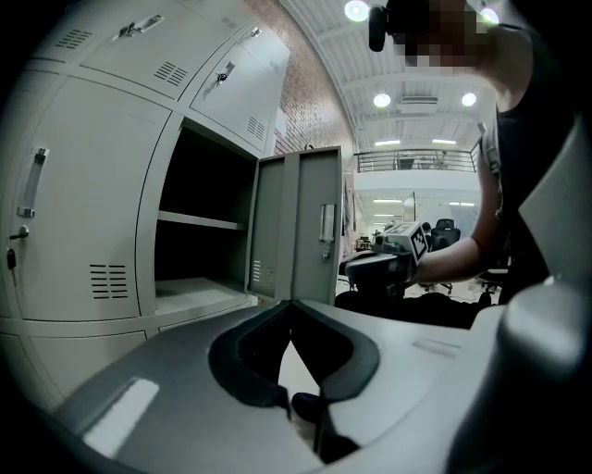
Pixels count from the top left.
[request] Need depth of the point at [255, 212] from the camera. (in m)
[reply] 0.424 m.
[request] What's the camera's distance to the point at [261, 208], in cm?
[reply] 41.5 cm.
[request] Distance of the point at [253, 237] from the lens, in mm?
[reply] 422 mm.
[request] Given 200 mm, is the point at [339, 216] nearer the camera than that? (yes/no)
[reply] No.
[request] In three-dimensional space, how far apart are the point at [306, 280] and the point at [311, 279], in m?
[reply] 0.013 m.
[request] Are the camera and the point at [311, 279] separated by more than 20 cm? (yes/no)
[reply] Yes.
